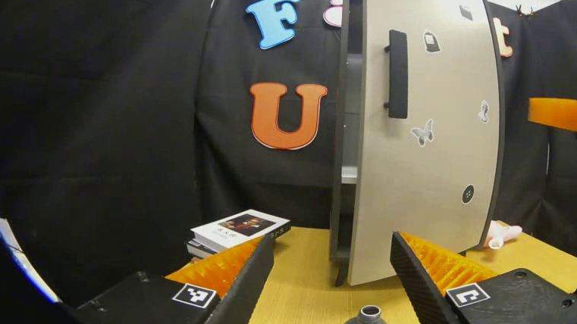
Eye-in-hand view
the table at column 302, row 303 z-depth: 46.7 cm
the spot at column 264, row 80 z-depth: 91.6 cm
the spot at column 305, row 231 z-depth: 88.1 cm
